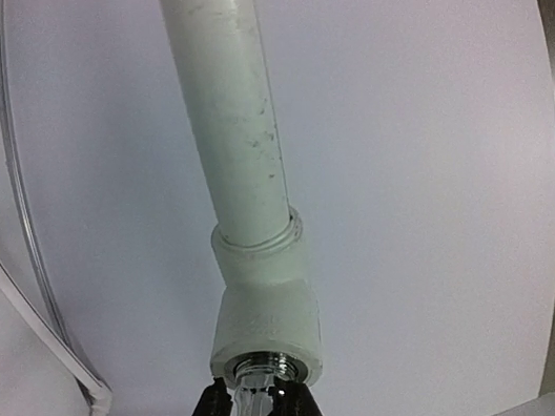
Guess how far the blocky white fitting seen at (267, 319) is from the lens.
It's about 0.105 m away.

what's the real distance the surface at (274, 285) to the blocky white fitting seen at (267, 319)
Roughly 0.014 m.

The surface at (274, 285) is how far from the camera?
Close to 0.116 m.

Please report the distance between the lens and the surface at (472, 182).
Looks like 0.512 m.

